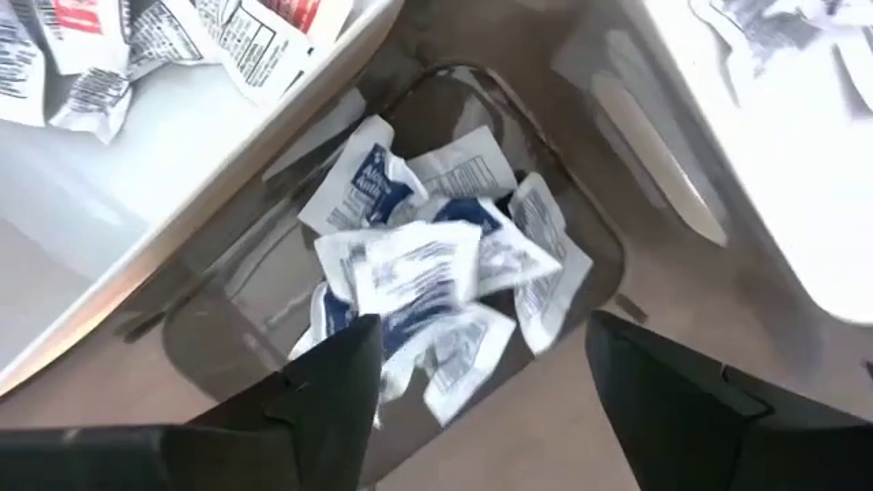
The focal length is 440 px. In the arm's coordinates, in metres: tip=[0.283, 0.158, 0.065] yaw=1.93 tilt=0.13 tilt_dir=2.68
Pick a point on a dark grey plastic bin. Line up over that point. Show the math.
Dark grey plastic bin: pixel (218, 329)
Spot straight below the gripper: (456, 269)
Gap right in the picture ≈ -0.094 m
Gap up in the picture ≈ -0.029 m
Picture right, in the arm's axes = (cos(yaw), sin(yaw)) = (cos(1.93), sin(1.93)) = (-0.352, 0.936)
Picture up, in the arm's axes = (-sin(yaw), cos(yaw)) = (-0.936, -0.352)
Move = gap right × picture right + gap up × picture up = -0.094 × (-0.352, 0.936) + (-0.029) × (-0.936, -0.352) = (0.060, -0.078) m
New position = tip + move = (0.283, 0.158) + (0.060, -0.078) = (0.343, 0.080) m
Length of the move = √(0.060² + (-0.078)²) = 0.098 m
Lined up to begin with (within 0.02 m)? 0.098 ≥ 0.02, so no
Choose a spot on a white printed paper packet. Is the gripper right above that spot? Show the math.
White printed paper packet: pixel (409, 268)
Spot straight below the gripper: (456, 269)
Gap right in the picture ≈ -0.016 m
Gap up in the picture ≈ 0.001 m
Picture right, in the arm's axes = (cos(yaw), sin(yaw)) = (cos(1.93), sin(1.93)) = (-0.352, 0.936)
Picture up, in the arm's axes = (-sin(yaw), cos(yaw)) = (-0.936, -0.352)
Move = gap right × picture right + gap up × picture up = -0.016 × (-0.352, 0.936) + 0.001 × (-0.936, -0.352) = (0.005, -0.015) m
New position = tip + move = (0.283, 0.158) + (0.005, -0.015) = (0.288, 0.143) m
Length of the move = √(0.005² + (-0.015)²) = 0.016 m
Lined up (within 0.02 m)? 0.016 < 0.02, so yes
